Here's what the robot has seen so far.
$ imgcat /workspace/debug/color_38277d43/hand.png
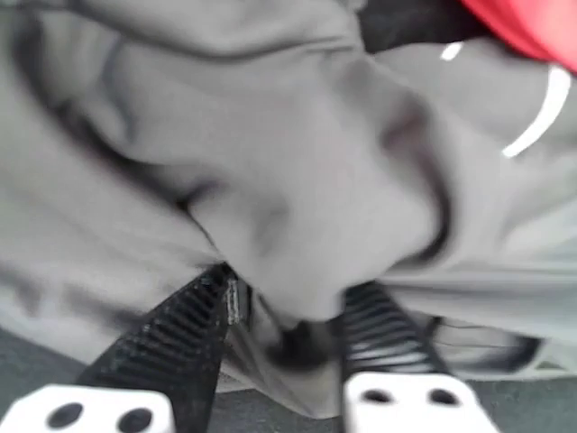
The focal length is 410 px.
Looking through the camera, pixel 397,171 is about 111mm away.
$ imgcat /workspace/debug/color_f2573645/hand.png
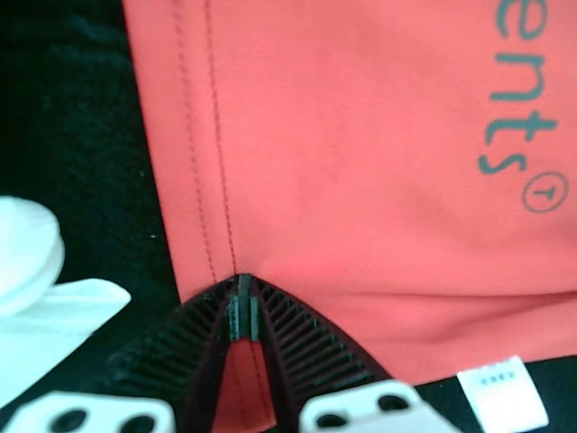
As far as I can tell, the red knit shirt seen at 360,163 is 127mm from the camera.
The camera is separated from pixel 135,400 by 75mm.
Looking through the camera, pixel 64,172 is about 120mm away.
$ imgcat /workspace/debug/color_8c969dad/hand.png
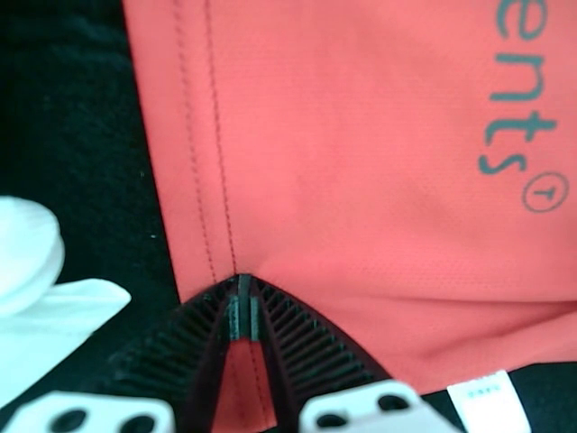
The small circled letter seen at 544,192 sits 136mm from the camera.
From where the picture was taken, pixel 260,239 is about 130mm away.
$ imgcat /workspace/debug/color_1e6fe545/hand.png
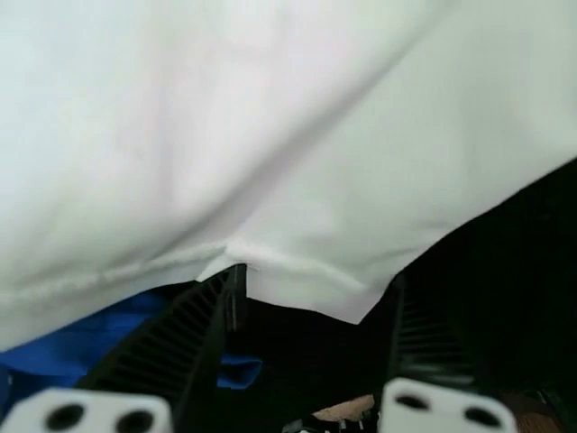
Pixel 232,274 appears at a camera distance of 144mm.
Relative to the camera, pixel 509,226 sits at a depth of 142mm.
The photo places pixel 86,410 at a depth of 82mm.
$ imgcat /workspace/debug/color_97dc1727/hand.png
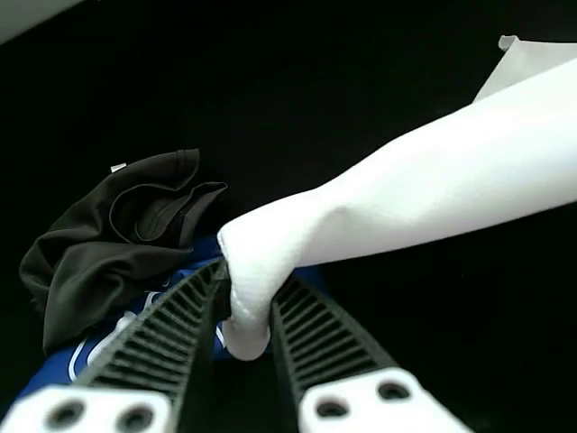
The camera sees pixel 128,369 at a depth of 86mm.
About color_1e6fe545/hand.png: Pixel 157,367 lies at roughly 99mm from the camera.
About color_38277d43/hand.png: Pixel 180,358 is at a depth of 104mm.
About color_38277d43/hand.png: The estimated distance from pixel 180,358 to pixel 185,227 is 40mm.
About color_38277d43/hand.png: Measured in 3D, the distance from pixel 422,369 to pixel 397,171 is 50mm.
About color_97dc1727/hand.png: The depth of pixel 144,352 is 91mm.
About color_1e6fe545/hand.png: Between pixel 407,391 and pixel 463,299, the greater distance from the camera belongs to pixel 463,299.
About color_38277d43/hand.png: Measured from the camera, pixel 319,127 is 108mm away.
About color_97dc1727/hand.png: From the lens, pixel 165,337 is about 95mm away.
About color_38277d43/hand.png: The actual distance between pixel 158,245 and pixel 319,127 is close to 65mm.
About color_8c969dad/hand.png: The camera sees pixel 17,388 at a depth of 136mm.
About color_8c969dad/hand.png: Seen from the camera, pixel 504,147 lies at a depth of 131mm.
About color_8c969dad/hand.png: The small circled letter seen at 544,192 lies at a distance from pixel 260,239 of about 95mm.
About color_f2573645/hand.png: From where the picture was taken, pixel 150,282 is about 130mm away.
